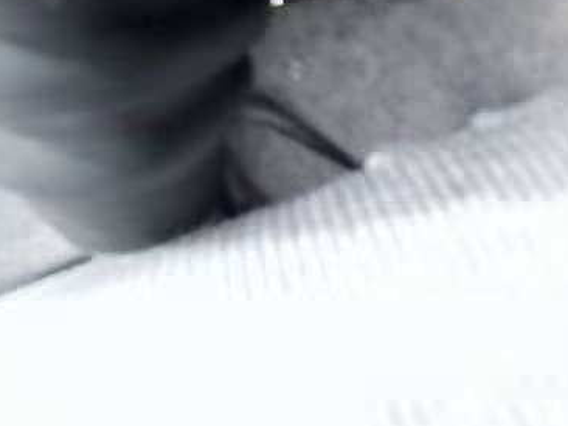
the spot at (550, 307) camera depth: 0.072 m
Euclidean the spot at (13, 180)–the spot at (436, 369): 0.068 m
the spot at (269, 177) distance from viewpoint: 0.089 m
